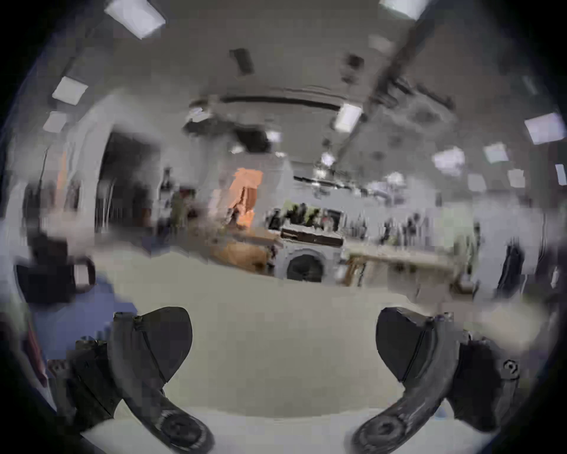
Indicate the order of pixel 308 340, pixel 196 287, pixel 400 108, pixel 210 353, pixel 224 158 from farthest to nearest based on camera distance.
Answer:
pixel 224 158 → pixel 400 108 → pixel 196 287 → pixel 308 340 → pixel 210 353

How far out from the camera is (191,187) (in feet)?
17.922

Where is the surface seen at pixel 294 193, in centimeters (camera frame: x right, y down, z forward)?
(52.6, -158.7, 789.9)

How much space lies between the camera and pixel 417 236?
127.20 inches

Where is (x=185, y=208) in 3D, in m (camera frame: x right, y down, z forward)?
(-2.865, -0.532, 4.366)

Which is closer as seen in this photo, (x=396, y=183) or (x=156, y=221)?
(x=156, y=221)

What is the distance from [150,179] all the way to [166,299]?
5114 millimetres

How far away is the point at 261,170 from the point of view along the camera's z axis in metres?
6.287

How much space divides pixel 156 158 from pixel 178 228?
2246 mm

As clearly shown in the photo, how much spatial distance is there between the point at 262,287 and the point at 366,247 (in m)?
1.247

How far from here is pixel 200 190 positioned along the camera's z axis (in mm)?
5779

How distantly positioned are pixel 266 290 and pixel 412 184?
7.083m

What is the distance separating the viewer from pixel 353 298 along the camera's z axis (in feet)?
2.756

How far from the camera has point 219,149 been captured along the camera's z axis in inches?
221.98

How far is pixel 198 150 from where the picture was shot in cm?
538.1

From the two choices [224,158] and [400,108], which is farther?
[224,158]

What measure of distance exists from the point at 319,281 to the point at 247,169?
586.3 cm

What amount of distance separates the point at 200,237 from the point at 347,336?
4.423 metres

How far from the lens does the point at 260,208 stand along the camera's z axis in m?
6.440

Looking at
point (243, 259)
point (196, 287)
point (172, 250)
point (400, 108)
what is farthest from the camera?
point (400, 108)

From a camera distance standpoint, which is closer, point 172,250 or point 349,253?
point 172,250

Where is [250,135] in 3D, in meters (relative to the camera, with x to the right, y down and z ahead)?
(-1.078, -2.987, 4.907)

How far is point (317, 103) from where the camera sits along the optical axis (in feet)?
10.739
